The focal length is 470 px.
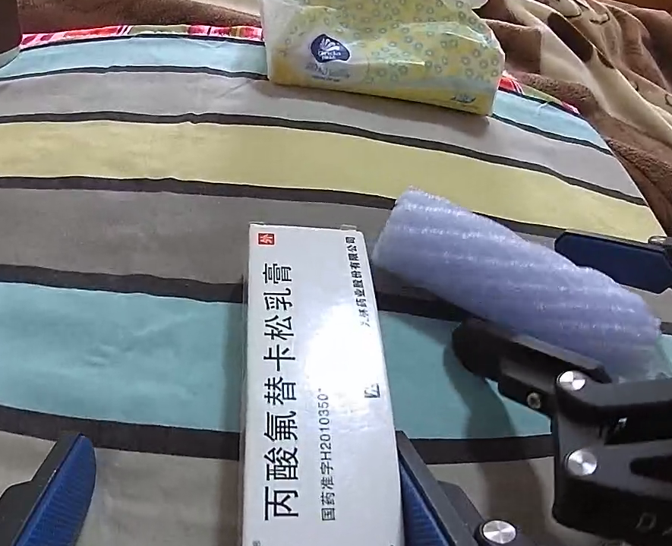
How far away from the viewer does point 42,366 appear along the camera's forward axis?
113mm

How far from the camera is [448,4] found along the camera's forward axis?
24.5 centimetres

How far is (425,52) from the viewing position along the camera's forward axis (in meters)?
0.237

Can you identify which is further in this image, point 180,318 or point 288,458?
point 180,318

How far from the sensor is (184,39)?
0.263m

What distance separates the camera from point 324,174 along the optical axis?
0.636 ft

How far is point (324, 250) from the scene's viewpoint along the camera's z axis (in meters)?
0.142

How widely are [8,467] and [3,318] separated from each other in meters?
0.050

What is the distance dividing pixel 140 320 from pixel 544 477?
0.447ft

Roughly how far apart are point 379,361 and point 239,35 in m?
0.254

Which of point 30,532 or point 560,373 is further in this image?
point 560,373

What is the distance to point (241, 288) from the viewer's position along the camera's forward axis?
5.78 inches

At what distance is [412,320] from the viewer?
0.505 ft

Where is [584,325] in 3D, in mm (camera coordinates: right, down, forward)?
(78, 14, 130)

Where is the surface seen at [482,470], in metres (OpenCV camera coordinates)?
(0.046, 0.056, 0.125)

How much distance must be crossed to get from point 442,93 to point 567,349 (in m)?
0.169

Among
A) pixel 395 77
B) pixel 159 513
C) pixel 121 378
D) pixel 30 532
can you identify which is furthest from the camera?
pixel 395 77

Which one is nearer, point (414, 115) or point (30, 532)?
point (30, 532)

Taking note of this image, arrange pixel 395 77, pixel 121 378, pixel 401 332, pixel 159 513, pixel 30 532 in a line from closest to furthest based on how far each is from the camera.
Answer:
pixel 30 532, pixel 159 513, pixel 121 378, pixel 401 332, pixel 395 77

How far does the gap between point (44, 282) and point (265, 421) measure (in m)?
0.089

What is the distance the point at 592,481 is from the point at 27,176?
214 mm

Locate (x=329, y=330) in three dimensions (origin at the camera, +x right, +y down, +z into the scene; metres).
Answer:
(-0.002, 0.015, 0.123)

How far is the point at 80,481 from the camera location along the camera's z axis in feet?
0.292
